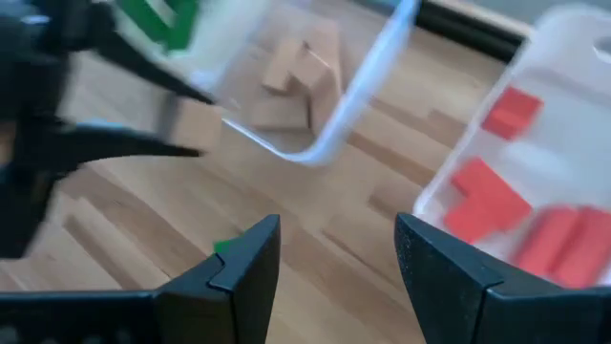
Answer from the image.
Input: With y measured downward from the top of the image, whose center has the higher y number, the red blocks at (496, 195) or the green blocks at (157, 19)?
Output: The red blocks.
Input: To stack the green blocks at (157, 19) on top of the red blocks at (496, 195), which way across the picture must the green blocks at (157, 19) be moved, left or right?
Output: Right.
Input: After a 90-degree counterclockwise rotation of the image, is the green blocks at (157, 19) positioned above or below the red blocks at (496, 195)?
Output: Below.
